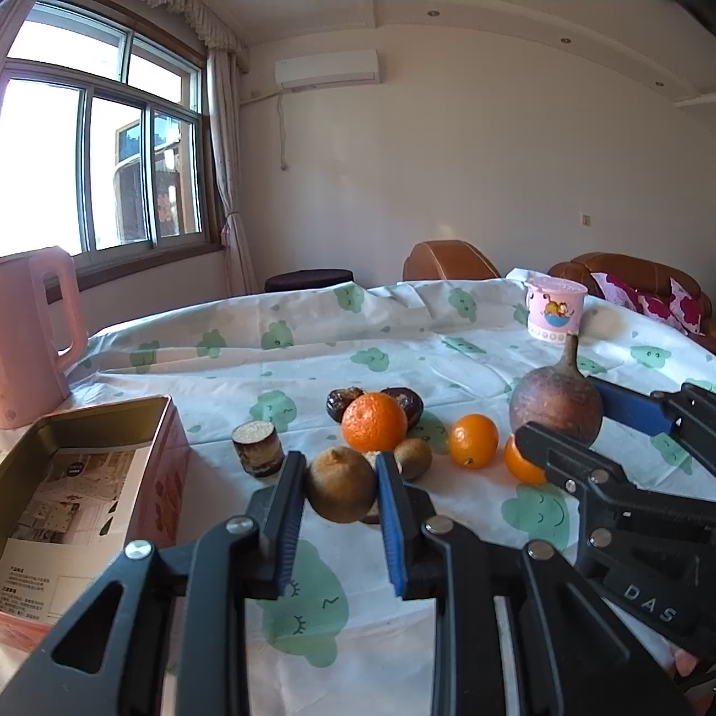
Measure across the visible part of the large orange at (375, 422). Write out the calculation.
Physical span ≈ 4.6 cm
Edges: (341, 422), (407, 422)
Span in the image = 407 - 341 = 66 px
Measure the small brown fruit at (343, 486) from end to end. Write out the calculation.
Physical span ≈ 2.4 cm
Edges: (309, 469), (373, 501)
Span in the image = sqrt((373 - 309)^2 + (501 - 469)^2) = 72 px
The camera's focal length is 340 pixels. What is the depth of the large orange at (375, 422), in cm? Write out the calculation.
Depth = focal length * physical span / span in the image = 340 * 4.6 / 66 = 23.7 cm
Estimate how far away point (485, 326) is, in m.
0.48
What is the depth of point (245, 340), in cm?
44.4
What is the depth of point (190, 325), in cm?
44.3
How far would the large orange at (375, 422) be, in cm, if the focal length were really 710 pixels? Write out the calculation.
Depth = focal length * physical span / span in the image = 710 * 4.6 / 66 = 49.5 cm
